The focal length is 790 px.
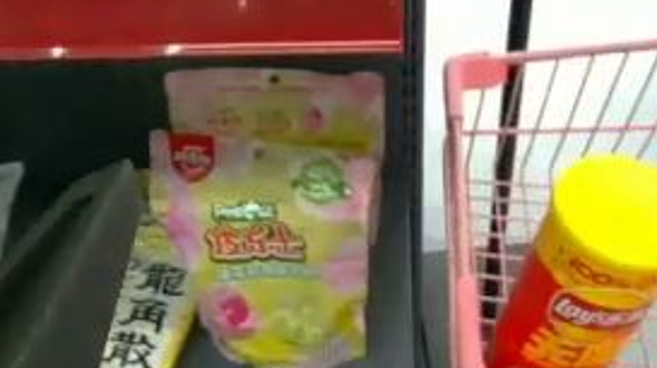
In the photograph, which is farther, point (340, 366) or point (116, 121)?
point (116, 121)

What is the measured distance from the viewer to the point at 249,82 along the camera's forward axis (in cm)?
63.6

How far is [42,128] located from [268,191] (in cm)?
33.2

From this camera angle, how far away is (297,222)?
577mm

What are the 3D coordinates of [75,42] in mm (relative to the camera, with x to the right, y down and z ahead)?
(-106, -59, 341)

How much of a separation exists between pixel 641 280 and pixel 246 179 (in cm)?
31.5

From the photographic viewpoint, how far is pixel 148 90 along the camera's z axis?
768 millimetres

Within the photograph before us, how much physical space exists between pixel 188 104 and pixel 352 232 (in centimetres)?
17.7

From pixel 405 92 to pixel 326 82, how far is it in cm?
9.9

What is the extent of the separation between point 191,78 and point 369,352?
10.72 inches

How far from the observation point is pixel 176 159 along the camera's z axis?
1.969 ft

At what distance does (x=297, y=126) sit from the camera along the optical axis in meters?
0.644

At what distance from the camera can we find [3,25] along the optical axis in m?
0.341

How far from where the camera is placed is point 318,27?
0.333m

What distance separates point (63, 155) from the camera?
82.4cm

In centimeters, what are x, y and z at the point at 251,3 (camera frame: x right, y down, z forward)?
(-3.2, -7.4, 33.1)

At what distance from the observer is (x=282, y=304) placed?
620 millimetres

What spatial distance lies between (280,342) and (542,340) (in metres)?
0.287

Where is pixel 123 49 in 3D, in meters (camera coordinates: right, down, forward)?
(-0.086, -0.056, 0.341)
